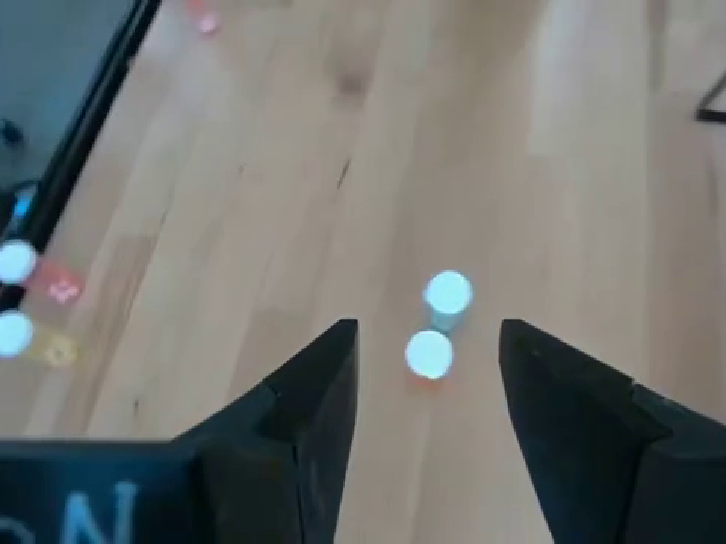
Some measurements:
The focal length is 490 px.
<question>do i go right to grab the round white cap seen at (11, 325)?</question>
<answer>No</answer>
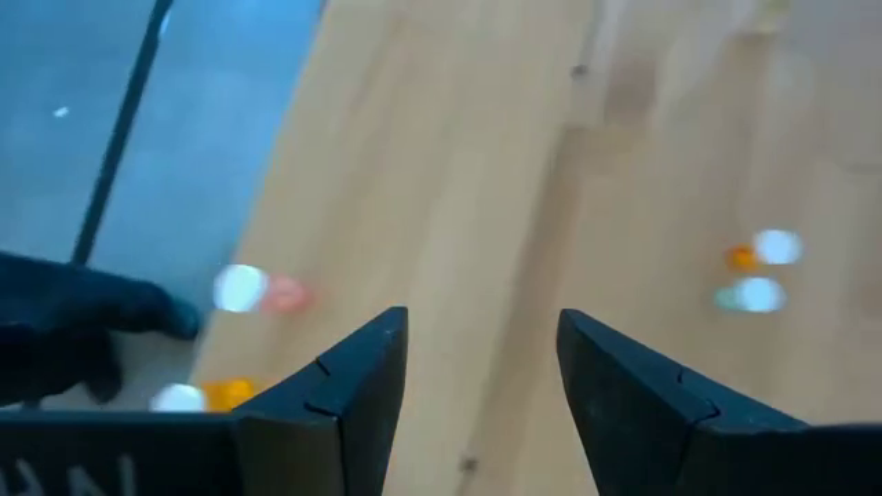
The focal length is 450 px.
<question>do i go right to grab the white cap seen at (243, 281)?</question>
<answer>No</answer>
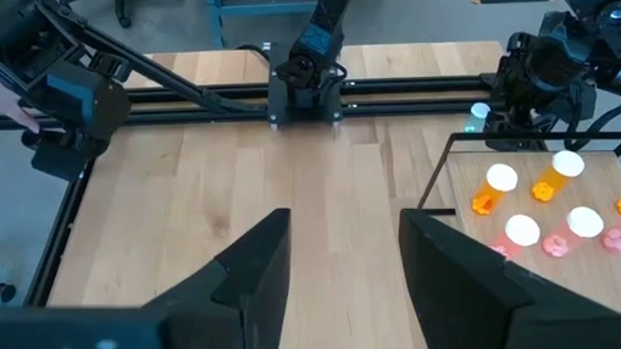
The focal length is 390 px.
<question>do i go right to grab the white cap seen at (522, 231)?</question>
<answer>Yes</answer>
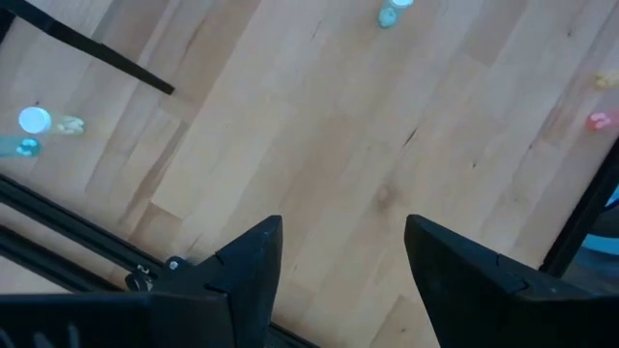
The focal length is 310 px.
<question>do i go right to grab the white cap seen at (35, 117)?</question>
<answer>No</answer>
